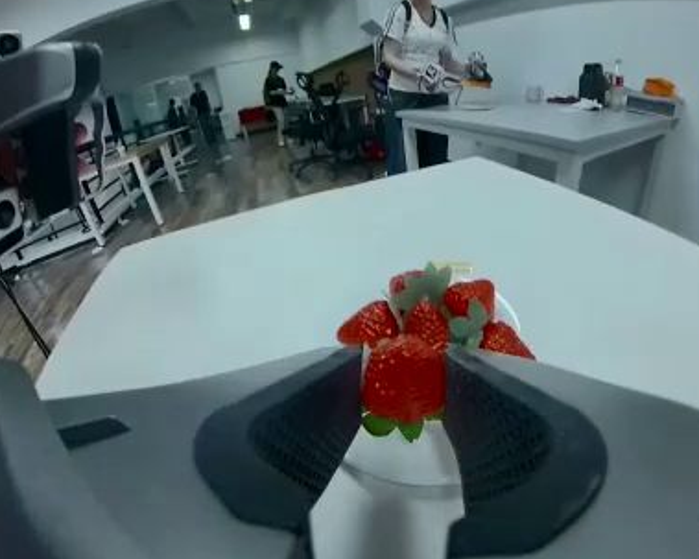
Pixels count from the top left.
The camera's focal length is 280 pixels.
Compute the depth of pixel (x=640, y=189) in camera coordinates. Give it in inches. No need to be exact. Format: JSON
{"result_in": 35}
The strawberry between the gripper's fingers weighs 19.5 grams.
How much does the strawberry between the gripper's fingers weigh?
19.5 grams
what depth is pixel (x=657, y=203) at
Give it in inches. No need to be exact. Format: JSON
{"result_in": 33}
Is distance camera to the spot at (x=404, y=465) smaller than 9 inches? Format: JSON
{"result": true}
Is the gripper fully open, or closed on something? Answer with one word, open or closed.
Closed
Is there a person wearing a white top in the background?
Yes, a person in a white top is standing at a table in the background.
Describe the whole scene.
A gripper with dark finger pads is at a white table, with red strawberries with green leaves in front of it on something white and round. Behind the table is a large room with a wood-look floor, other tables and office chairs. A person in a white top stands at another table, and more people are farther back.
How far is pixel (x=521, y=255) from where the picture was taken? Give it in inches. No need to be exact. Format: JSON
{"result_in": 9}
